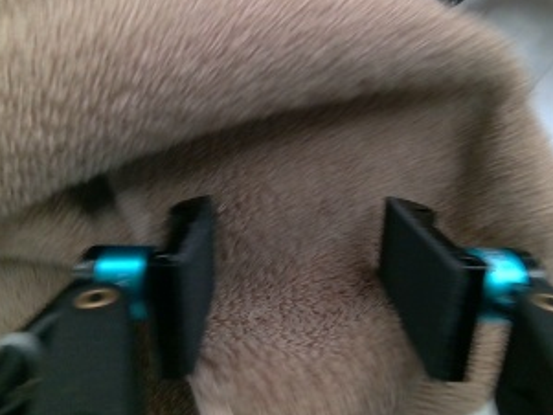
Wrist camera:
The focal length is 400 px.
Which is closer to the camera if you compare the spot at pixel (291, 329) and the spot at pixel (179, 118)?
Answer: spot at pixel (179, 118)
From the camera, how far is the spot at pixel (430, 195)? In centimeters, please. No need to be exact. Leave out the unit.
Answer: 14
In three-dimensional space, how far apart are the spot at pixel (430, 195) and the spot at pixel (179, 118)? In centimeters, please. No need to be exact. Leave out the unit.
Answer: 9
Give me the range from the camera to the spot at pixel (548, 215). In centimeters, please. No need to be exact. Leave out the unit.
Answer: 13
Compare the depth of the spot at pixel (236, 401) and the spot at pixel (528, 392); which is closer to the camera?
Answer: spot at pixel (528, 392)
